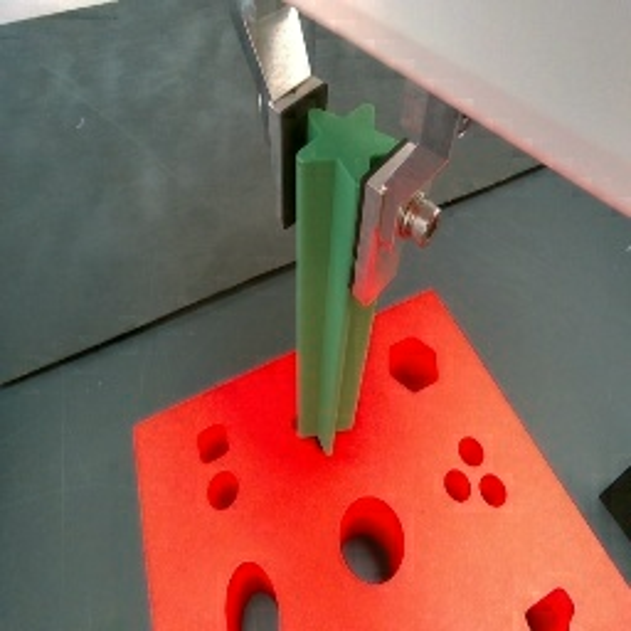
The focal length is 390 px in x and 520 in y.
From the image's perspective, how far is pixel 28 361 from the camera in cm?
32.5

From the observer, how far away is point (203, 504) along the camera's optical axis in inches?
8.79

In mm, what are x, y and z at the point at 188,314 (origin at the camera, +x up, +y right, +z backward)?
(3, -112, -361)

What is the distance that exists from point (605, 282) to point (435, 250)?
6.27 inches

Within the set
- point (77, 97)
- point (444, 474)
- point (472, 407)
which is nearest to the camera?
point (444, 474)

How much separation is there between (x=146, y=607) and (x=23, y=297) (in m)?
0.22

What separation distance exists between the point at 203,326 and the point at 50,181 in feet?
0.51

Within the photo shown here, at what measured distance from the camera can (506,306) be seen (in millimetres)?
354

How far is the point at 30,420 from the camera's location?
0.31 metres

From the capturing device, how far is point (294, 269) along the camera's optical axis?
385mm

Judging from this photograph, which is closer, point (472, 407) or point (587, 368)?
point (472, 407)

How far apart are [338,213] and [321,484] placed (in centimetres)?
13.8

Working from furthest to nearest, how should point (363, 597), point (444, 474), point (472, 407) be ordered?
point (472, 407), point (444, 474), point (363, 597)

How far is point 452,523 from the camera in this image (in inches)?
8.40

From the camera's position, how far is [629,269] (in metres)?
0.37

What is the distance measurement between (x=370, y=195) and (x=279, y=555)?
159 mm

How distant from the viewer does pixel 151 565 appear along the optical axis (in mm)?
207

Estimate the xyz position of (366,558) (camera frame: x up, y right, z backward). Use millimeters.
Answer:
(-114, 37, -244)

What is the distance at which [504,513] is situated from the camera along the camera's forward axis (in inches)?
8.46

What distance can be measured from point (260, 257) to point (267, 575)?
0.723ft

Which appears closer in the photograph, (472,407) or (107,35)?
(472,407)

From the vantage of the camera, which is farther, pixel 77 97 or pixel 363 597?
pixel 77 97

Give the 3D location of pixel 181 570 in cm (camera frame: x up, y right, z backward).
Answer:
(-10.2, -6.8, -20.6)
